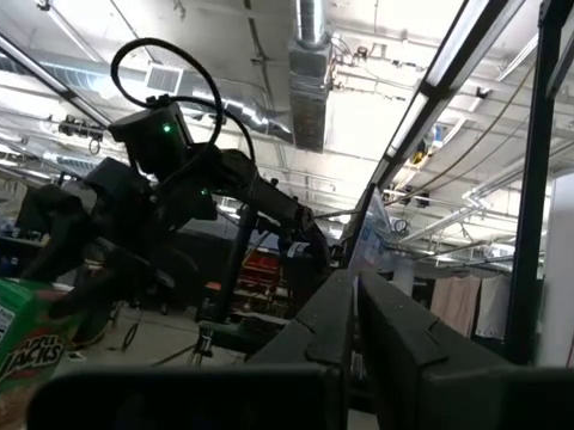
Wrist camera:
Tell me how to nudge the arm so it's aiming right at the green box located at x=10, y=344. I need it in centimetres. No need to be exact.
The move is 25 cm left and 14 cm down.

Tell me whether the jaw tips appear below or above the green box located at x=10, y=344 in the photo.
In the photo, the jaw tips are above the green box located at x=10, y=344.

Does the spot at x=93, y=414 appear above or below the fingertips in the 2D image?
The spot at x=93, y=414 appears below the fingertips in the 2D image.

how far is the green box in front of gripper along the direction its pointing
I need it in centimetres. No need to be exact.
About 15 cm.

